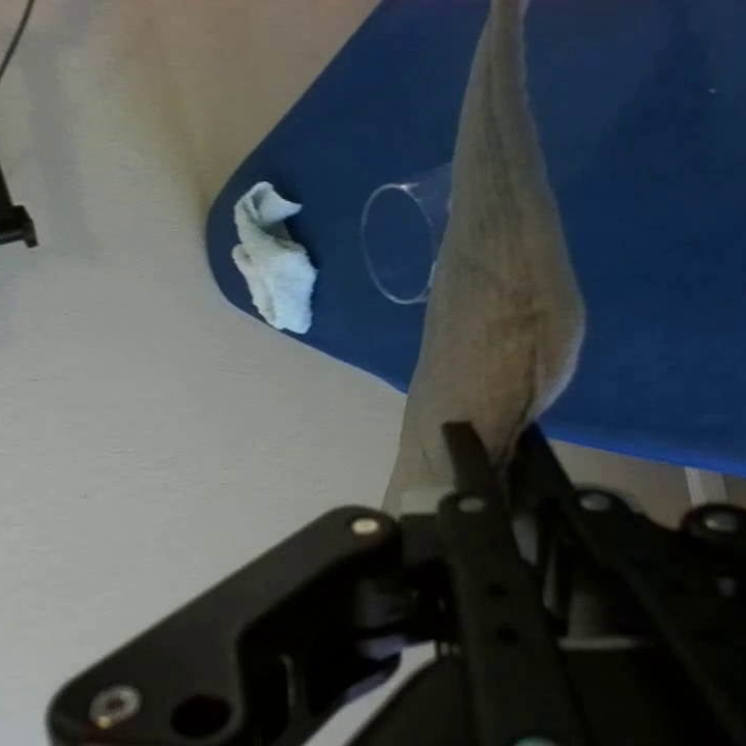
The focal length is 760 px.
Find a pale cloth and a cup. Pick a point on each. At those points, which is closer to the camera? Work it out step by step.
Pale cloth: pixel (501, 343), depth ≈ 17.1 cm
Cup: pixel (405, 210), depth ≈ 45.6 cm
Compare the depths: 17.1 < 45.6
Answer: pale cloth
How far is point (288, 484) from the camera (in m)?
1.065
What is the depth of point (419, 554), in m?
0.122
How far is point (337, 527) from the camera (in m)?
0.118
